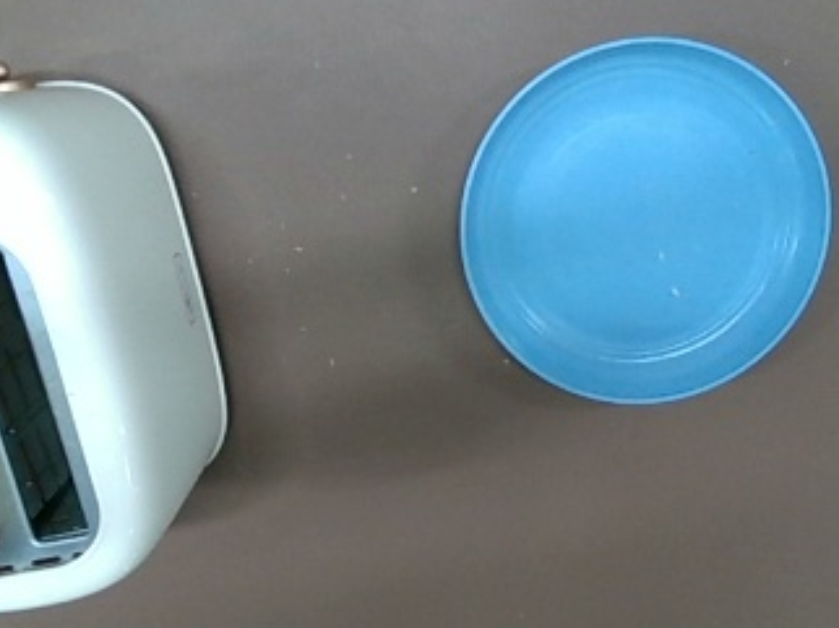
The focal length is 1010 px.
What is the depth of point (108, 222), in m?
0.44
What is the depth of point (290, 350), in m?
0.58
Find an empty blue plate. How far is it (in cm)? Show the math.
Pixel: (642, 217)
Edges: (459, 221), (832, 221)
Apparent size = 832 - 459 = 373 px
Real size ≈ 19.9 cm
Depth = focal length * real size / apparent size = 1010 * 19.9 / 373 = 53.9 cm
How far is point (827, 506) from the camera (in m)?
0.60
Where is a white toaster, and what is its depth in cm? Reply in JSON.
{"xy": [95, 196], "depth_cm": 43.4}
